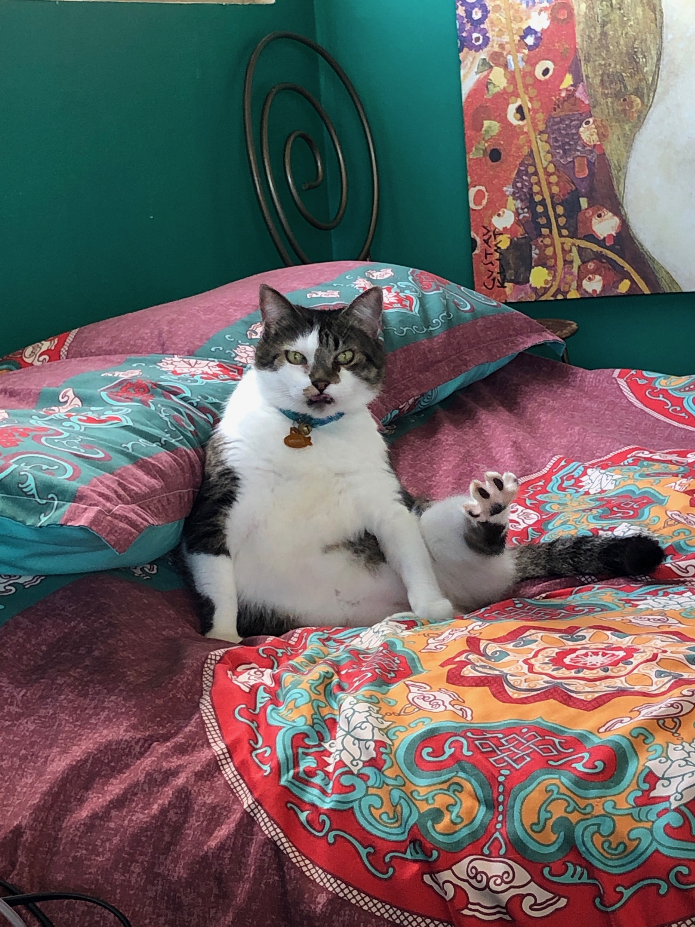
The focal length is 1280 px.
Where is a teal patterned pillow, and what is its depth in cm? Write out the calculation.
Pixel: (412, 335)
Endpoints: (207, 340), (560, 340)
Apparent span = 560 − 207 = 353 px
Real span ≈ 37.1 cm
Depth = focal length × real span / apparent span = 1280 × 37.1 / 353 = 134.5 cm
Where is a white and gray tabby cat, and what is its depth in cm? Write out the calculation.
Pixel: (346, 501)
Endpoints: (213, 438), (647, 571)
Apparent span = √((647 − 213)² + (571 − 438)²) = 454 px
Real span ≈ 36.8 cm
Depth = focal length × real span / apparent span = 1280 × 36.8 / 454 = 103.8 cm
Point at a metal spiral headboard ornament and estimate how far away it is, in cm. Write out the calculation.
Pixel: (312, 149)
Endpoints: (281, 32), (309, 262)
Apparent span = √((309 − 281)² + (262 − 32)²) = 232 px
Real span ≈ 30.9 cm
Depth = focal length × real span / apparent span = 1280 × 30.9 / 232 = 170.5 cm
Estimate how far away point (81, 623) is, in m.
0.866
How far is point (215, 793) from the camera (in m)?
0.767
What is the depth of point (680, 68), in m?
1.611
